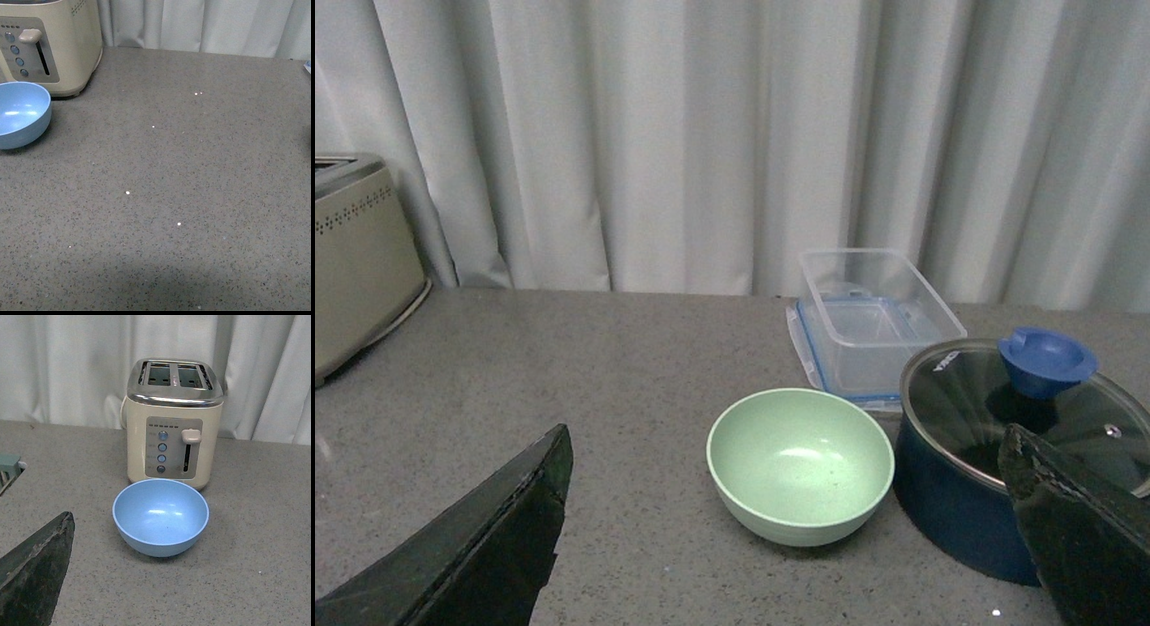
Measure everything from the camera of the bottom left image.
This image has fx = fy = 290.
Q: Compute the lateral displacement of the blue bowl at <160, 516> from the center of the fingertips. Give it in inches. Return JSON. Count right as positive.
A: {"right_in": -0.6}
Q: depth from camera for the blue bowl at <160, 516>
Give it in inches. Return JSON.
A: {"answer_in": 18.2}
